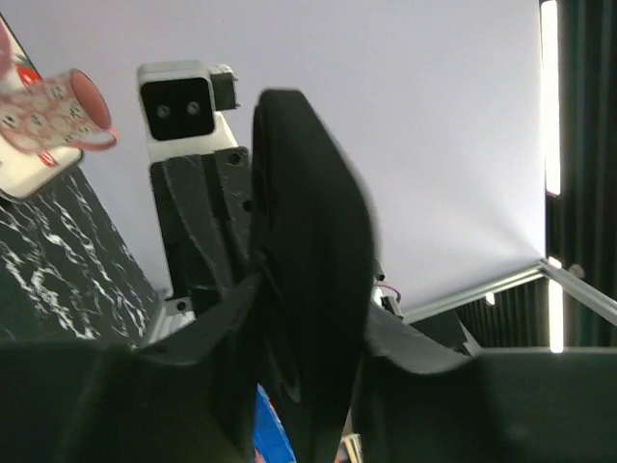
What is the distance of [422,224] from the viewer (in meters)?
0.90

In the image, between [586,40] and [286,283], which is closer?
[286,283]

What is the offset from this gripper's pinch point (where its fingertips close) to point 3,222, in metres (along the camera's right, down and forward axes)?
(-0.379, -0.035, 0.312)

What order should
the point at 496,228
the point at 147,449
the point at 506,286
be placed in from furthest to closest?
1. the point at 506,286
2. the point at 496,228
3. the point at 147,449

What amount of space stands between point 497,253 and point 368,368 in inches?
39.33

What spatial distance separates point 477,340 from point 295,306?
5672 millimetres

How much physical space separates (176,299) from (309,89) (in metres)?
0.62

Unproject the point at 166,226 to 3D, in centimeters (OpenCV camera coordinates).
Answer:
(-8.6, -0.5, 22.6)

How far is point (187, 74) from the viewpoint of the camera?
224mm

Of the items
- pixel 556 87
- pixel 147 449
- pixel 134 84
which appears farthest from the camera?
pixel 556 87

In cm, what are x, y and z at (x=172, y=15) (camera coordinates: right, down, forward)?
(-24.8, -39.4, 66.9)

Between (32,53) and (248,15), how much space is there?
0.39 m

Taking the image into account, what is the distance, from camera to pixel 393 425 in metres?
0.07

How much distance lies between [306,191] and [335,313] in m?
0.03

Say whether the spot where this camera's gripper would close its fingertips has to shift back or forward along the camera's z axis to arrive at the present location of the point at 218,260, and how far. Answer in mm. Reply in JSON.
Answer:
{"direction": "forward", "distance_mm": 36}

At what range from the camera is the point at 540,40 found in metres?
0.76

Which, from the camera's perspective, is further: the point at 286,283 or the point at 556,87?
the point at 556,87

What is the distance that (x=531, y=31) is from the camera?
0.75 meters

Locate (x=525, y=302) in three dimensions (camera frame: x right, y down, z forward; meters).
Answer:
(2.043, 0.637, 3.527)

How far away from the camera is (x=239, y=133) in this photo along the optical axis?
768 millimetres

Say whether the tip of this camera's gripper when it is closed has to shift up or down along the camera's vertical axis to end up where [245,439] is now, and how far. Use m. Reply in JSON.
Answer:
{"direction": "down", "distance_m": 0.036}

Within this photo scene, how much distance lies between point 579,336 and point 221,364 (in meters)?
3.58

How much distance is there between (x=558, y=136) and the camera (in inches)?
91.99

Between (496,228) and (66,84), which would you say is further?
(496,228)

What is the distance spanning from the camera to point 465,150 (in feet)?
2.74

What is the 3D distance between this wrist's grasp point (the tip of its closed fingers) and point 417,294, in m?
0.90

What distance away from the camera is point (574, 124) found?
7.191 ft
